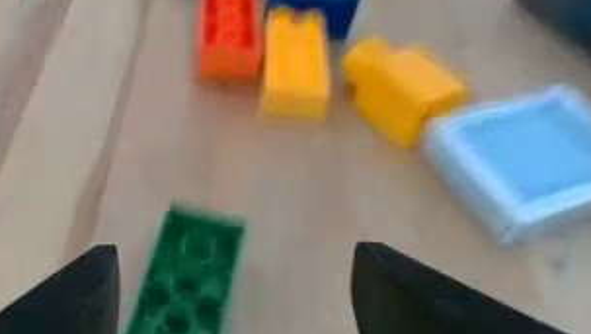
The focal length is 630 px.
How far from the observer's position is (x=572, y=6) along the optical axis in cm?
42.3

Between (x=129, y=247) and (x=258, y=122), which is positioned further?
(x=258, y=122)

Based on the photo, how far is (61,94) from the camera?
30.2cm

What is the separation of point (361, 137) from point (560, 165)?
0.09 metres

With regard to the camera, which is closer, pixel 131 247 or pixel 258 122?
pixel 131 247

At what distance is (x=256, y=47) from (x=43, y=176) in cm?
12.7

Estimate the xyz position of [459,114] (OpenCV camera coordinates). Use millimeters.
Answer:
(77, -26, 329)

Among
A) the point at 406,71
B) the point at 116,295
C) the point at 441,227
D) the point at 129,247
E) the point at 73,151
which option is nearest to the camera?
the point at 116,295

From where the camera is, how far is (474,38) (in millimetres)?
419

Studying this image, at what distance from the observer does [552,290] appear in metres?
0.29

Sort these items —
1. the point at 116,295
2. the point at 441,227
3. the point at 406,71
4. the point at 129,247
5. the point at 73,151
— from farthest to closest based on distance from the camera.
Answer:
the point at 406,71, the point at 441,227, the point at 73,151, the point at 129,247, the point at 116,295

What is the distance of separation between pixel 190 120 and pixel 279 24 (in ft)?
0.25

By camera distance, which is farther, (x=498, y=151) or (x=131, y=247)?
(x=498, y=151)

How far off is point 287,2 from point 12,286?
0.21 m

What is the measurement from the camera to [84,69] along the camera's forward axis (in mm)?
318

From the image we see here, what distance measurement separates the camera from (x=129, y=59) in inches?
13.07

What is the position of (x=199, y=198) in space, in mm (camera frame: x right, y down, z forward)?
(-43, 14, 279)

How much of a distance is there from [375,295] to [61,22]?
0.30 m

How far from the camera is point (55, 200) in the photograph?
25.8 cm

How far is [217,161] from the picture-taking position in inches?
11.68

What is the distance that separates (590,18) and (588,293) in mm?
195

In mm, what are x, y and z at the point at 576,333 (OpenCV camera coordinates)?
(110, 67, 279)

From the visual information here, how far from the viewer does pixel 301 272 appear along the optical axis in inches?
10.44
